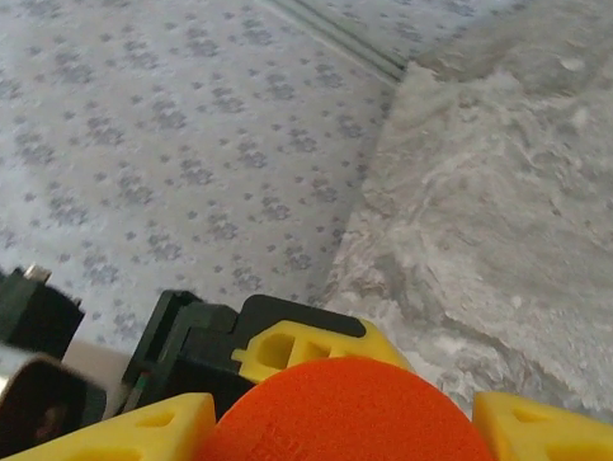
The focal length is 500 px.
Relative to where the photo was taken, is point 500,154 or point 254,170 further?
point 254,170

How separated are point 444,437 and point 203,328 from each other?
3.86 inches

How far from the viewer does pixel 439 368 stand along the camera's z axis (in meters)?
0.457

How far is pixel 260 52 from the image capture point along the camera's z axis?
75.5cm

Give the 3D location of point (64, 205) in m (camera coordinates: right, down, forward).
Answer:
(-0.315, -0.033, 0.664)

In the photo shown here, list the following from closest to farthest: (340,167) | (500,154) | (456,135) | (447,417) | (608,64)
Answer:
(447,417)
(608,64)
(500,154)
(456,135)
(340,167)

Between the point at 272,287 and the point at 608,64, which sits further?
the point at 272,287

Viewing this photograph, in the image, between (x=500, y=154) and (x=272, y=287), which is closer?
(x=500, y=154)

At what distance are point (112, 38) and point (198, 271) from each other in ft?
1.107

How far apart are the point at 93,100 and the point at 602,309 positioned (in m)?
0.638

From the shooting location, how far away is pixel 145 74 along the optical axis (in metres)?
0.696

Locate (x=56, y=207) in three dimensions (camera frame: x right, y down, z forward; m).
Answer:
(-0.323, -0.030, 0.661)

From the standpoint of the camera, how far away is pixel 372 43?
79.9 centimetres

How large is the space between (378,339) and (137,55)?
66.1 centimetres

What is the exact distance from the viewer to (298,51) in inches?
30.64

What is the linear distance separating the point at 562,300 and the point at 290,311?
0.295 m

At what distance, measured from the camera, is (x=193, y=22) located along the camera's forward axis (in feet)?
2.353

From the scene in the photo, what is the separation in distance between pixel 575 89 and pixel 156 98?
52.9 cm

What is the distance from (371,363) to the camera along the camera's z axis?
8.3cm

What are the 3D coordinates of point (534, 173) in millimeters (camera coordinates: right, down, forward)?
(211, -53, 444)

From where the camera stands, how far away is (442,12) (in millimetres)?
659

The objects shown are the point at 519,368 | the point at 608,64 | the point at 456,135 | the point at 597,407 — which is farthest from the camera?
the point at 456,135

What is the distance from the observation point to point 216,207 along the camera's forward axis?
0.738 meters
